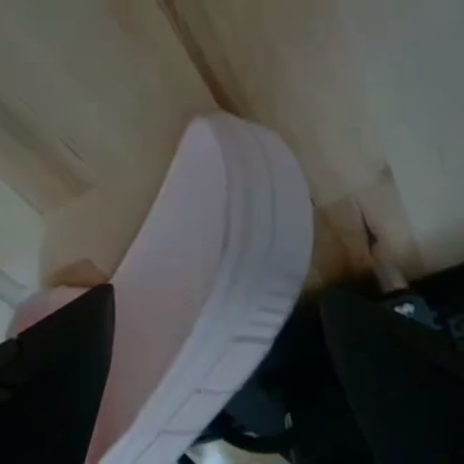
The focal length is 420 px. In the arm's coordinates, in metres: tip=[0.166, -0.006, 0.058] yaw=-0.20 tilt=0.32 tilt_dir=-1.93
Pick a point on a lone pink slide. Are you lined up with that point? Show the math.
Lone pink slide: at (219, 259)
Spot straight below the gripper: (221, 308)
Error right in the picture ≈ -0.001 m
Error up in the picture ≈ 0.016 m
Picture right, in the arm's axes = (cos(yaw), sin(yaw)) = (cos(-0.20), sin(-0.20)) = (0.980, -0.199)
Picture up, in the arm's axes = (-sin(yaw), cos(yaw)) = (0.199, 0.980)
Move = error right × picture right + error up × picture up = -0.001 × (0.980, -0.199) + 0.016 × (0.199, 0.980) = (0.002, 0.016) m
Goal = tip + move = (0.166, -0.006) + (0.002, 0.016) = (0.168, 0.010) m
Distance to move = √(0.002² + 0.016²) = 0.016 m
Lined up (within 0.02 m)? 0.016 < 0.02, so yes
